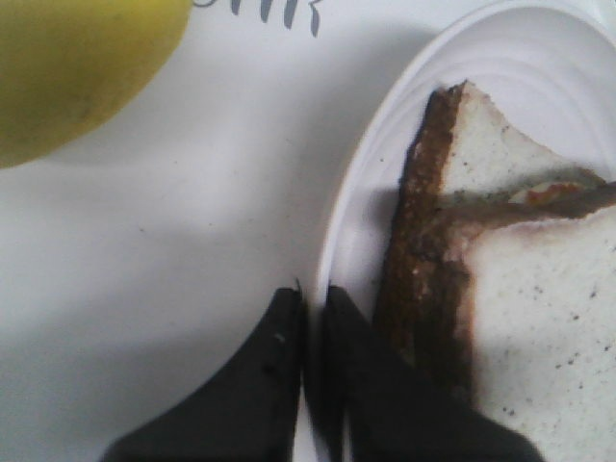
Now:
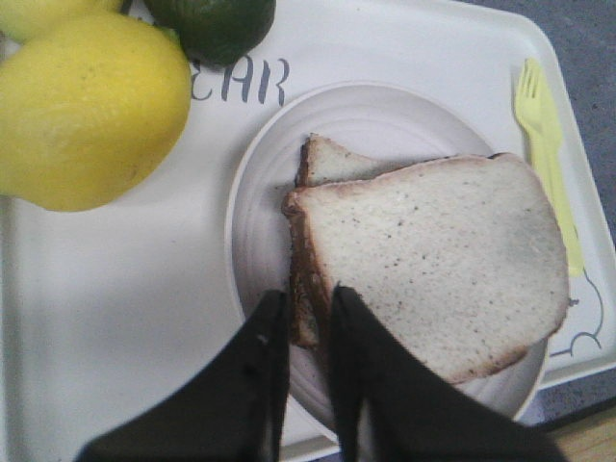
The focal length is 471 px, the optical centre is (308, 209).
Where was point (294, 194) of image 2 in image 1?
moved
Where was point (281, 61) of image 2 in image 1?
out of view
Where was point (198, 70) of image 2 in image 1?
out of view
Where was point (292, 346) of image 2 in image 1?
hidden
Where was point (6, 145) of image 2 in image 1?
out of view
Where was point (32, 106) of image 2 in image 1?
out of view
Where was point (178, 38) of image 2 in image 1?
out of view
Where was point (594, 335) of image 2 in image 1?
out of view
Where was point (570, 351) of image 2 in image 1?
out of view
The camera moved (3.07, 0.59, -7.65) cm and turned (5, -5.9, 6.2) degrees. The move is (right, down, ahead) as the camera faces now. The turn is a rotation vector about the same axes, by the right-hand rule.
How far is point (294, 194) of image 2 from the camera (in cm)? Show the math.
In image 1: it moved, so can't triangulate
Estimated depth ≈ 20.2 cm
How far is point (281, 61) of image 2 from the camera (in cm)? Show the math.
In image 1: out of view, so can't triangulate
Estimated depth ≈ 27.6 cm
